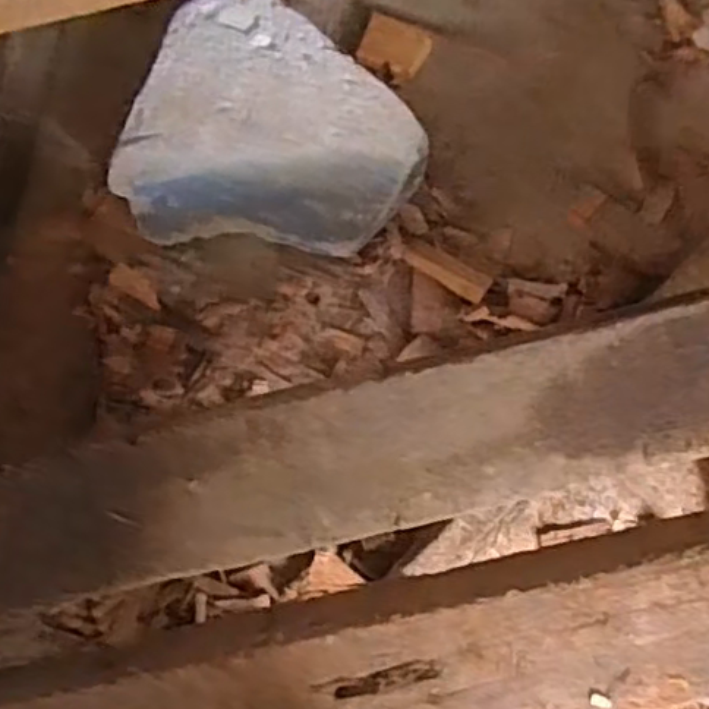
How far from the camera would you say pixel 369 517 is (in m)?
0.345

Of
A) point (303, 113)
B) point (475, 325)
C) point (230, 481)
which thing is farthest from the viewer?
point (475, 325)

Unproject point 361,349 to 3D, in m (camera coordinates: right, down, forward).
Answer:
(0.004, -0.003, 0.485)

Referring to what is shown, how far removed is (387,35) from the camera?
48.3 cm

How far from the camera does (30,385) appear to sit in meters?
0.532

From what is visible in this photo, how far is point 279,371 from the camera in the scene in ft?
1.609

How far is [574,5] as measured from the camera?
49.8 centimetres

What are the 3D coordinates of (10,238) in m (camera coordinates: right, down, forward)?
(-0.184, -0.062, 0.493)

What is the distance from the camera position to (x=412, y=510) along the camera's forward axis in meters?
0.343

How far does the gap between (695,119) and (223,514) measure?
33.4cm

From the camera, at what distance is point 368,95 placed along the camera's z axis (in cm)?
42.3

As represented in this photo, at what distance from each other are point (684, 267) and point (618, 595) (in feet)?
0.618

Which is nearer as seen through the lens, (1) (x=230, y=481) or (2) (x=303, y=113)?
(1) (x=230, y=481)

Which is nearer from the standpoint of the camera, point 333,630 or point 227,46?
point 333,630

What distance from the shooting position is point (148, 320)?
0.481 meters

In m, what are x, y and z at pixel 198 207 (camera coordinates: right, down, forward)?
(-0.080, -0.075, 0.468)

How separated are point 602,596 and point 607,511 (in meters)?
0.094

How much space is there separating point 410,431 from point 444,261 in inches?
6.21

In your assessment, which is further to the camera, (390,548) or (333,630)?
(390,548)

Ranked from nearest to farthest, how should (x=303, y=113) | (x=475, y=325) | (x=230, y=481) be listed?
1. (x=230, y=481)
2. (x=303, y=113)
3. (x=475, y=325)

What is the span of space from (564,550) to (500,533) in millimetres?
63

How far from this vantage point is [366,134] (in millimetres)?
424

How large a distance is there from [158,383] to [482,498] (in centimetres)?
21.4
